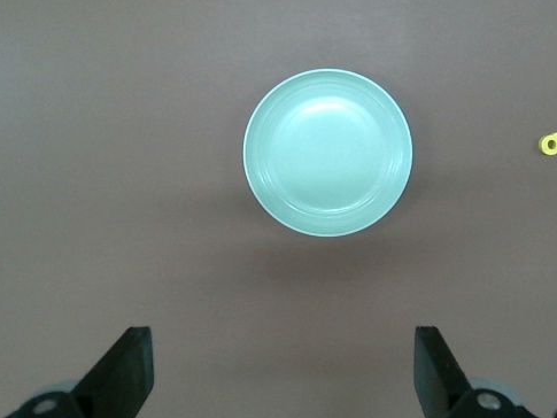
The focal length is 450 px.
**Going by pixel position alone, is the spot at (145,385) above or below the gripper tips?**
below

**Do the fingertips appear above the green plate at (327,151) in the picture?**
no

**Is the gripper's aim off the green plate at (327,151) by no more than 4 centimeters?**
no

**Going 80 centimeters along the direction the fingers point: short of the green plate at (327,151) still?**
no

